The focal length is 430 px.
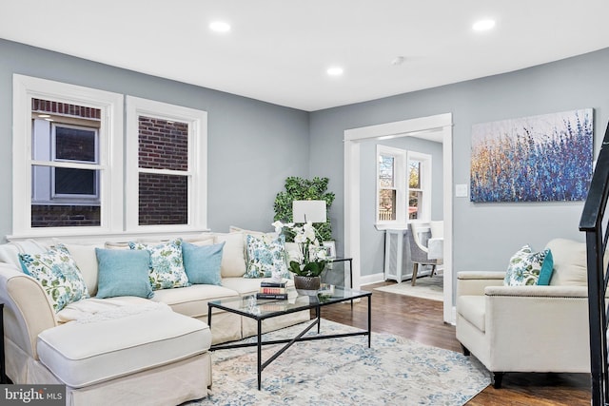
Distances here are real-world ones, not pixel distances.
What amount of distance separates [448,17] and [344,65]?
1.19 meters

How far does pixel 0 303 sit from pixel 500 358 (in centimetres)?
314

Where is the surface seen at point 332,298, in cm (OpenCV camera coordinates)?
(21, 73, 330)

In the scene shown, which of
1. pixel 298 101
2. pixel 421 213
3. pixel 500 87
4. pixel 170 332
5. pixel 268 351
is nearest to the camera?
pixel 170 332

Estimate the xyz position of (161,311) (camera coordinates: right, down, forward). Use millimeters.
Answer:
(-943, 714, 2842)

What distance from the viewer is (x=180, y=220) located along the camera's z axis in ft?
15.3

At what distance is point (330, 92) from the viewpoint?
494 centimetres

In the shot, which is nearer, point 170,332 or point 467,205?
point 170,332

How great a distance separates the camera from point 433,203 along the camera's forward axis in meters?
8.09

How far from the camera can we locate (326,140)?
575cm

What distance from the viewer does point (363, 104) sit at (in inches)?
209

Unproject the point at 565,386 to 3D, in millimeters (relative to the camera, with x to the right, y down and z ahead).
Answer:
(1725, 1213, 2852)

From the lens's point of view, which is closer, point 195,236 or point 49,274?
point 49,274

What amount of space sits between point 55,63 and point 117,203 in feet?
4.32

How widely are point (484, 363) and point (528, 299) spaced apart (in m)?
0.52

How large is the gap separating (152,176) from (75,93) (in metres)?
1.05

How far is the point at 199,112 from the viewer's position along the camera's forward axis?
468 centimetres

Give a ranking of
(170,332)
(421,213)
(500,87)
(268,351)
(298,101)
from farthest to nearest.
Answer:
(421,213) > (298,101) > (500,87) > (268,351) > (170,332)

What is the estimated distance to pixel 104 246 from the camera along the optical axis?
3.59 meters

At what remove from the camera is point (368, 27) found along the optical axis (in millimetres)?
3168

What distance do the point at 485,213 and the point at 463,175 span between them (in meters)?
0.44

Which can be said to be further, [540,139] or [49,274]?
[540,139]

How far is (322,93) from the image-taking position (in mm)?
4980
